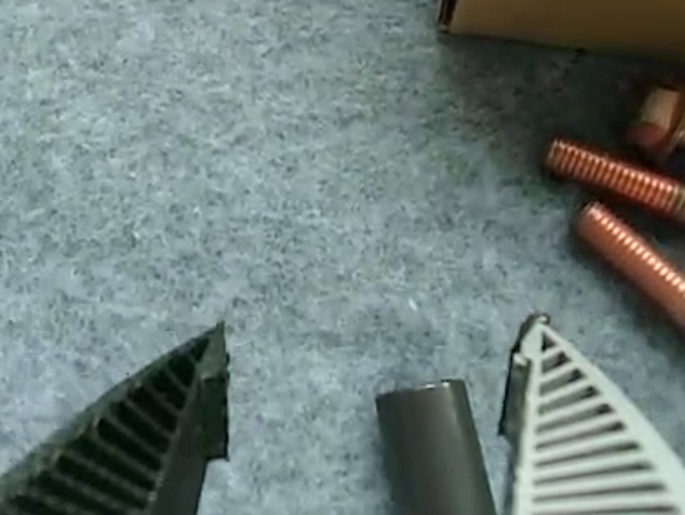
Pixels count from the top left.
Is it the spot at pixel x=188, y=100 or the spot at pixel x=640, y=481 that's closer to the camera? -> spot at pixel x=640, y=481
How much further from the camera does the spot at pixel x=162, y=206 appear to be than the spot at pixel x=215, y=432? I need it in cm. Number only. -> 6.0
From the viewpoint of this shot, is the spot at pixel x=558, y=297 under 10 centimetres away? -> No.
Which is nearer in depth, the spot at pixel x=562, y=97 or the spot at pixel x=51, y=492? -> spot at pixel x=51, y=492
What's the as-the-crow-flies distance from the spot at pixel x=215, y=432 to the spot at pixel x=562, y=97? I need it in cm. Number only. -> 11.4
